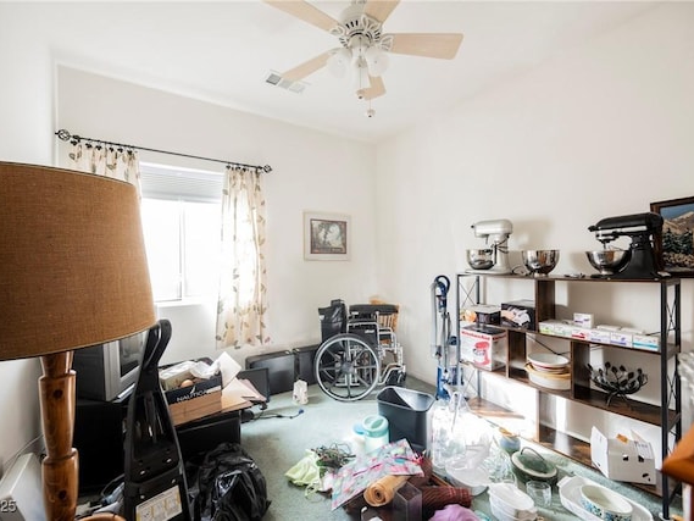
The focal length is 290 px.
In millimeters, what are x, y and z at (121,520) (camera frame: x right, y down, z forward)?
(-679, 779, 844)

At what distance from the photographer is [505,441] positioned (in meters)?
2.00

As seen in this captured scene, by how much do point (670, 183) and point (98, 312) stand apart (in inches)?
109

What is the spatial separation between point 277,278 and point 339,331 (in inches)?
35.2

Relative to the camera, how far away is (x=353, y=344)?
2961 mm

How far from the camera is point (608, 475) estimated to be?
1733mm

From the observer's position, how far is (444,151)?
304 centimetres

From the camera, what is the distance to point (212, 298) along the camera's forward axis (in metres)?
2.86

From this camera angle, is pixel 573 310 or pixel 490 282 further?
pixel 490 282

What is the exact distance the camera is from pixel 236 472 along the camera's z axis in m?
1.50

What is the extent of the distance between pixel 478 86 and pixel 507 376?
2.45 meters

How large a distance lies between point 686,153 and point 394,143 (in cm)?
248

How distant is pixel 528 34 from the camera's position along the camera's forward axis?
2.01 m

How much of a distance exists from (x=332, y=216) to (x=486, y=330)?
207 centimetres

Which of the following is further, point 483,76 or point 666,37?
point 483,76

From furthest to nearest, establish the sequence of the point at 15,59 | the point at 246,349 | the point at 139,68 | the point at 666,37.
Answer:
the point at 246,349 > the point at 139,68 > the point at 666,37 > the point at 15,59

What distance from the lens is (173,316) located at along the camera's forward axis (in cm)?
263

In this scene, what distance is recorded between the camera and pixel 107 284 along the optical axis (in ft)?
1.93

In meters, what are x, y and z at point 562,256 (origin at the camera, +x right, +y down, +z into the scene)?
(1.60, -0.03, 2.22)

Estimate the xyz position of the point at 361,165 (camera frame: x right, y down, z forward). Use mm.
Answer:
(179, -1246, 3800)

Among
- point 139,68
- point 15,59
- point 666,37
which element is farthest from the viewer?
point 139,68

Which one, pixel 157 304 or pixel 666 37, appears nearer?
pixel 666 37

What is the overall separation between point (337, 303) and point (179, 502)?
2.03m
